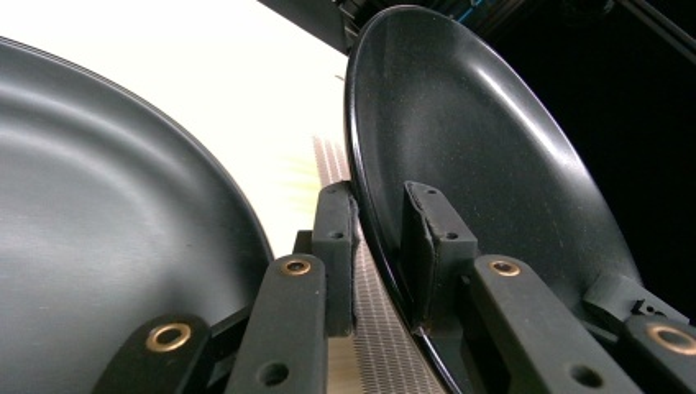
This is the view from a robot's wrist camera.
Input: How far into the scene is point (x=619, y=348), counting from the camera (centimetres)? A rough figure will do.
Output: 6 cm.
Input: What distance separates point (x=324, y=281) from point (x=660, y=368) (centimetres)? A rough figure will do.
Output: 5 cm.
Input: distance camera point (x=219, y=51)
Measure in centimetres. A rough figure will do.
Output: 30 cm.
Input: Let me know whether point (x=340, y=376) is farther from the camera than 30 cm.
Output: No.
